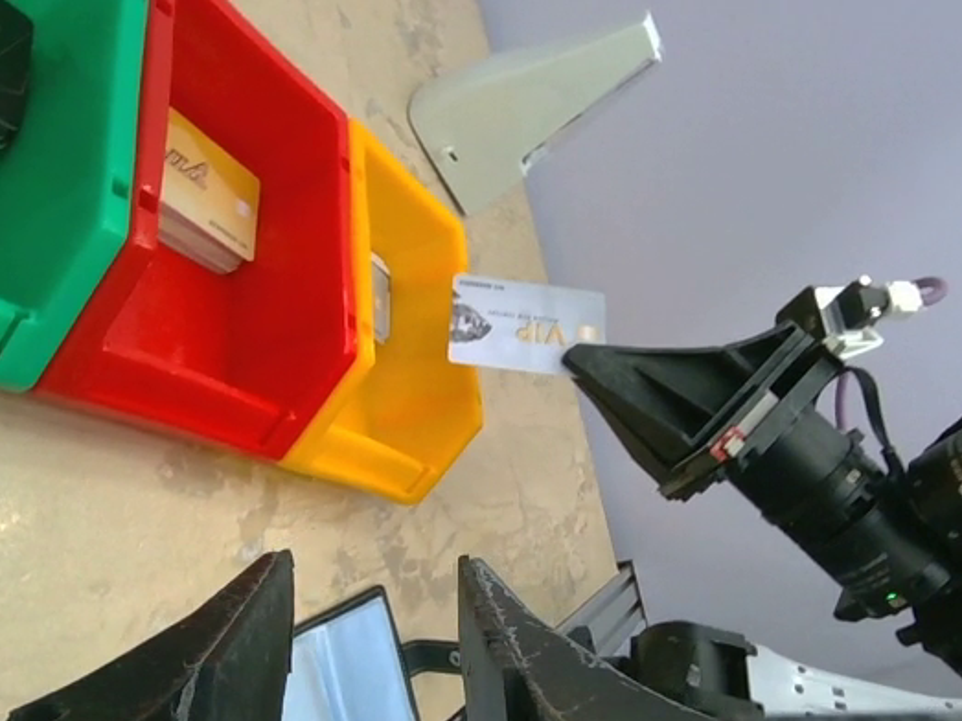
Distance the end effector must still advance to draw level with the white VIP credit card at (517,326) in inches? Tell me briefly.
8.7 inches more.
How far do I need to slide sideways to line up with the white VIP credit card at (517,326) in inches? Reply in plain English.
2.6 inches right to line up with the white VIP credit card at (517,326).
